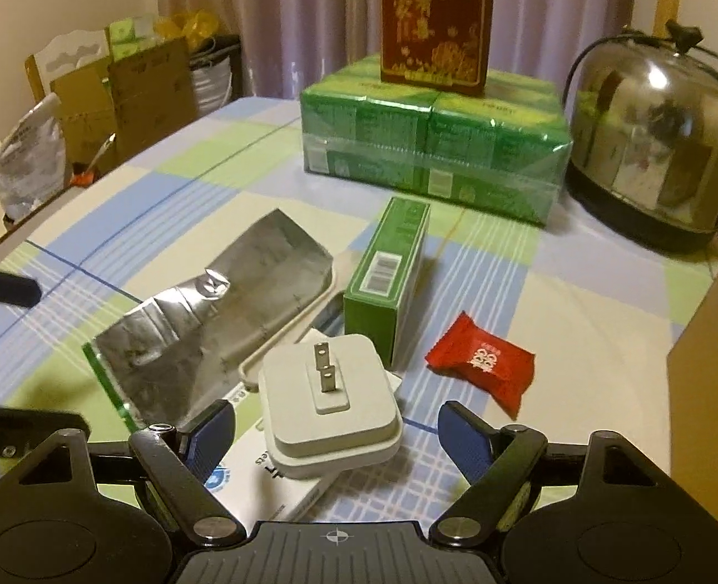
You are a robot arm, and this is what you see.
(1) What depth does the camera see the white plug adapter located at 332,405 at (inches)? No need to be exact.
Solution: 7 inches or so.
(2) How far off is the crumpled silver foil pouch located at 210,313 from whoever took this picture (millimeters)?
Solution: The camera is 216 millimeters from the crumpled silver foil pouch located at 210,313.
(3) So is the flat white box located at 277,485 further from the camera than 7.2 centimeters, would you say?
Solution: Yep.
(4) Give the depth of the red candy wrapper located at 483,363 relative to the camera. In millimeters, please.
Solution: Roughly 237 millimeters from the viewpoint.
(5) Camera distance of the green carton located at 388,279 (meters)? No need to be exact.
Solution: About 0.24 meters.
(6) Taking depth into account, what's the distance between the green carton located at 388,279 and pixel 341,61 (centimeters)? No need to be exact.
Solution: They're about 130 centimeters apart.
